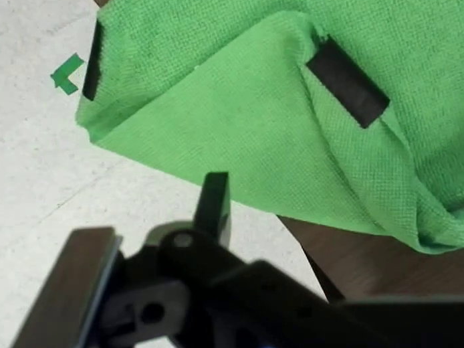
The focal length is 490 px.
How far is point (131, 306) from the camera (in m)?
0.110
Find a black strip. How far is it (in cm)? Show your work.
Location: (331, 65)
Opposite edges: (317, 51), (378, 116)
Apparent span = √((378 - 317)² + (116 - 51)²) = 89 px
Real span ≈ 4.5 cm
Depth = focal length · real span / apparent span = 490 · 4.5 / 89 = 24.8 cm
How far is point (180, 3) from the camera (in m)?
0.240
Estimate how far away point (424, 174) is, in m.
0.277
